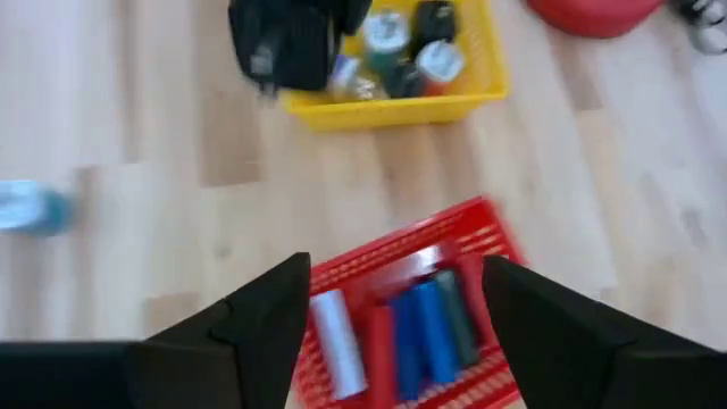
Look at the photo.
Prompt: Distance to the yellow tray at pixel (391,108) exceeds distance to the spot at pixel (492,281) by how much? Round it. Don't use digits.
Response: Six inches.

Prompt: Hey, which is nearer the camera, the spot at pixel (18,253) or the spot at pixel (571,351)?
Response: The spot at pixel (571,351).

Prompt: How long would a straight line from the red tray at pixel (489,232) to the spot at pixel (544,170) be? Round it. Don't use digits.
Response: Four inches.

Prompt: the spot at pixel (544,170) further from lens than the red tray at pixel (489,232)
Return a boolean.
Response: True

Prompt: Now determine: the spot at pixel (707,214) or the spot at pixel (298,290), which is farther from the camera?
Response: The spot at pixel (707,214).

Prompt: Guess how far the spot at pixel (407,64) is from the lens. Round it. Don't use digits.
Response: Eleven inches.

